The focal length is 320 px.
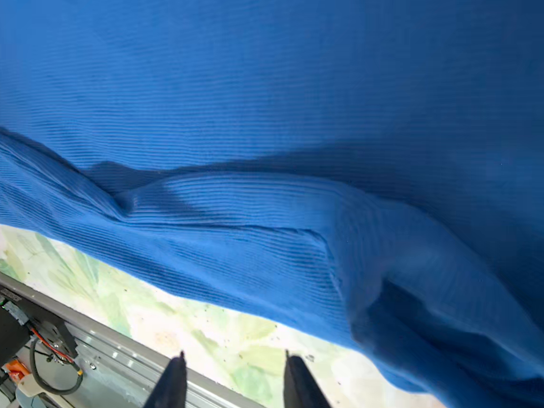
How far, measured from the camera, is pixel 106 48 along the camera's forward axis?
0.376 feet

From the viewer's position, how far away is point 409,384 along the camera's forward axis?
13.6 cm

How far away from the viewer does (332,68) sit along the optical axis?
8.9 centimetres

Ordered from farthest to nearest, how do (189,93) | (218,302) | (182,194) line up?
(218,302)
(182,194)
(189,93)

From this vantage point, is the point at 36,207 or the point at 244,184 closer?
the point at 244,184

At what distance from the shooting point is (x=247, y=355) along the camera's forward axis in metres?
0.217

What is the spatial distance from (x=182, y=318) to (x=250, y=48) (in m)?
0.192

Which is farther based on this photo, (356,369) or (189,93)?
(356,369)

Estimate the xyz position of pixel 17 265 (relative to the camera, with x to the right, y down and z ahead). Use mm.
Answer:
(-289, 65, 332)

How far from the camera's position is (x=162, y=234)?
0.470 ft

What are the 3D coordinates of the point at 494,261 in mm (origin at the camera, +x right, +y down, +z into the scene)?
(65, 15, 103)

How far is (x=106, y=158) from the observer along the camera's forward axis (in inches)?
5.98

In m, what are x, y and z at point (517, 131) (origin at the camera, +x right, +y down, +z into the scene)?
(0.058, -0.017, 0.083)

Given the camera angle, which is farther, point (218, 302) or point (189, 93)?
point (218, 302)

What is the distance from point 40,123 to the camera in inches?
6.22

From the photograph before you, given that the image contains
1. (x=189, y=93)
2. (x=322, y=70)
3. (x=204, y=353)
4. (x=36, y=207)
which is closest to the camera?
(x=322, y=70)

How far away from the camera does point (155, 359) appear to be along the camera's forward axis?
0.299m

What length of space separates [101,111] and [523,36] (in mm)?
144

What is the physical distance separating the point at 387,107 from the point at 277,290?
0.276ft

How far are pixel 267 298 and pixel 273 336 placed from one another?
0.179 feet

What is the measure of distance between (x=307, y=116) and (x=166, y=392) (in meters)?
0.080

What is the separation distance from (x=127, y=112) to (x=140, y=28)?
35 millimetres

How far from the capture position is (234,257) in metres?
0.139
